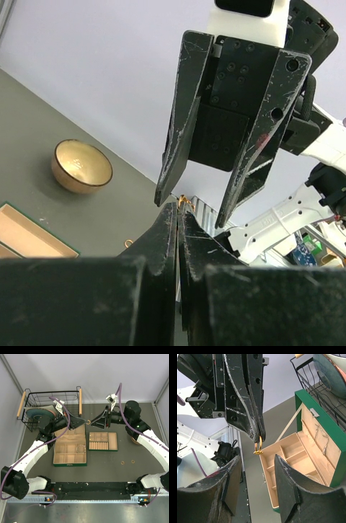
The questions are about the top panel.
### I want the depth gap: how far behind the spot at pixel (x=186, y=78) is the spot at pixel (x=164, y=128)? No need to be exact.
0.62 meters.

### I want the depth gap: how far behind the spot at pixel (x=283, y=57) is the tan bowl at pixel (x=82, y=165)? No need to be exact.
0.46 meters.

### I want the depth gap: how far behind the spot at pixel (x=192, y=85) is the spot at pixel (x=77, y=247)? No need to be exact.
0.33 meters.

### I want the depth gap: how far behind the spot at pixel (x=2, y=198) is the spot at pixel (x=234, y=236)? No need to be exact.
0.08 meters.

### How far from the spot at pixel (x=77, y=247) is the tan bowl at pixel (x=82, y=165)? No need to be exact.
0.20 meters.

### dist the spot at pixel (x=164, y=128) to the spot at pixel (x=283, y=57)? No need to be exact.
0.65 meters.

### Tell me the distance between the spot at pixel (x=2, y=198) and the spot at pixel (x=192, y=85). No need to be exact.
0.45 meters.

